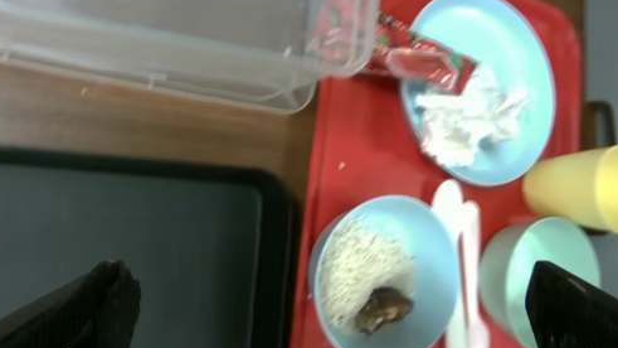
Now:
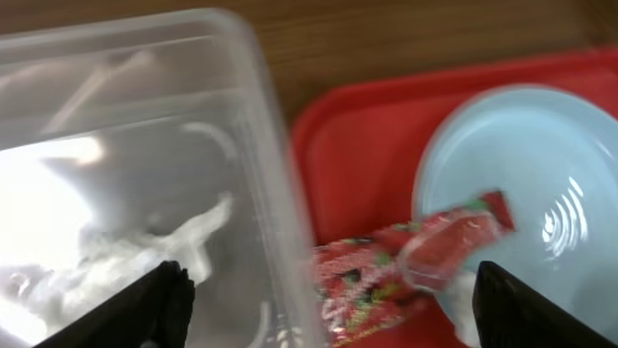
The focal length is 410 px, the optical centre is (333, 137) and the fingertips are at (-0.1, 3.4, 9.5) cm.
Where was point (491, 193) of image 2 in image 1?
[469, 61]
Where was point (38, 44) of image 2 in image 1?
out of view
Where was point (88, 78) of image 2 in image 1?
out of view
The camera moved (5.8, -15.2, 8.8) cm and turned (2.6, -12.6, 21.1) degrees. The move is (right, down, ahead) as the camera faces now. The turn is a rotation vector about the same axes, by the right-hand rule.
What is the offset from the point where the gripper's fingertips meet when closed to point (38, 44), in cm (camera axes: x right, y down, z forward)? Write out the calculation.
In image 1: out of view, so can't triangulate
Depth by eye ≈ 16.4 cm
Right of the camera ≈ -12.0 cm
Down from the camera ≈ -3.8 cm
From the fingertips = (right, down, depth) - fingertips = (-12.0, -3.8, 16.4) - (-0.1, 3.4, 9.5) = (-11.9, -7.2, 6.9) cm
Between the fingers? no
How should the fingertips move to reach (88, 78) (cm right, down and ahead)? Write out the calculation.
In image 1: out of view, so can't triangulate
Depth by eye ≈ 19.9 cm
Right of the camera = (x - centre x) × depth / focal length = (88 - 333) × 19.9 / 410 = -11.9 cm
Down from the camera = (y - centre y) × depth / focal length = (78 - 137) × 19.9 / 410 = -2.9 cm
From the fingertips = (right, down, depth) - fingertips = (-11.9, -2.9, 19.9) - (-0.1, 3.4, 9.5) = (-11.8, -6.3, 10.4) cm
Between the fingers? no
